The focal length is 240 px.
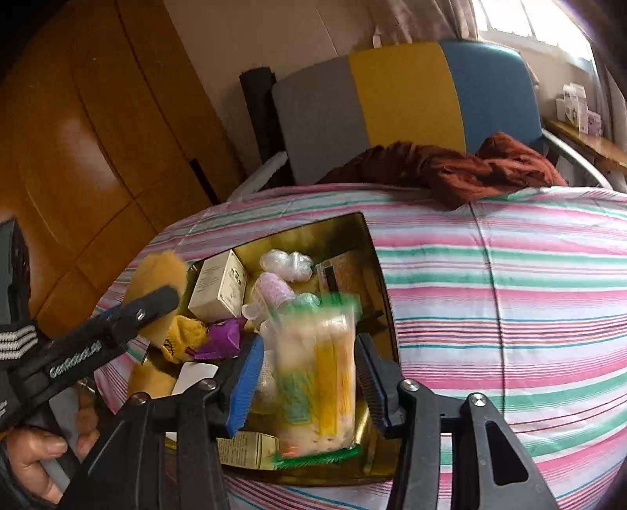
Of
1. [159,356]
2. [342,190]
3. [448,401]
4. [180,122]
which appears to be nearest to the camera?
[448,401]

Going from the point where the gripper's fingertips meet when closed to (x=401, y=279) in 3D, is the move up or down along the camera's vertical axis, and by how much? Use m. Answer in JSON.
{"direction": "up", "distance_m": 0.030}

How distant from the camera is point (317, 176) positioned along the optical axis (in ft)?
3.317

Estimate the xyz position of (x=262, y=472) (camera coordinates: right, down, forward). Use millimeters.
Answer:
(-37, 160, 144)

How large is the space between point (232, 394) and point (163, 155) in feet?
4.098

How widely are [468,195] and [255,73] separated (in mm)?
1158

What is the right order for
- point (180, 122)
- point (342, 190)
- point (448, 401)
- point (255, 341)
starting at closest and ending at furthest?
1. point (448, 401)
2. point (255, 341)
3. point (342, 190)
4. point (180, 122)

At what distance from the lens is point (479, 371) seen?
15.5 centimetres

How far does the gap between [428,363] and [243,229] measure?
438 millimetres

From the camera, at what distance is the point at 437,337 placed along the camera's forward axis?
19.4 cm

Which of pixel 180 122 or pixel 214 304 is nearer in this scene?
pixel 214 304

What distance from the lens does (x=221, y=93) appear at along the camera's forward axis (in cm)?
109.1

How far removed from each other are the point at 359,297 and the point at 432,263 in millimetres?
106

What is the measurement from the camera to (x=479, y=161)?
30.3cm

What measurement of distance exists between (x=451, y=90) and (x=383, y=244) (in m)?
0.789

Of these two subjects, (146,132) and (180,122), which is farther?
(180,122)

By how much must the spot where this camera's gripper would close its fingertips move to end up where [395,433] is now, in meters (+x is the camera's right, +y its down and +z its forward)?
(0.028, 0.017, -0.066)

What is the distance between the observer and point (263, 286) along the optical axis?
11.05 inches

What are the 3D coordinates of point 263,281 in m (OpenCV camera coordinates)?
(-0.053, 0.009, 0.286)

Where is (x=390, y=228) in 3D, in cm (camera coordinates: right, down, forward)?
(12.0, -6.6, 33.0)

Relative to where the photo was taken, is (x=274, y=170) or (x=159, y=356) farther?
(x=274, y=170)

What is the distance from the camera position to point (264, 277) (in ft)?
0.955

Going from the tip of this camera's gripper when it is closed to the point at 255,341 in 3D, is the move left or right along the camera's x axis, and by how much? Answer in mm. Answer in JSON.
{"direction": "left", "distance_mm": 26}

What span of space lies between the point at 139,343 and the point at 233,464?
337mm

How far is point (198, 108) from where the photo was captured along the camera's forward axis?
1.060 m

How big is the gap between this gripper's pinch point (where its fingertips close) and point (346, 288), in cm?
12.7

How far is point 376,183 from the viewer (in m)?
0.433
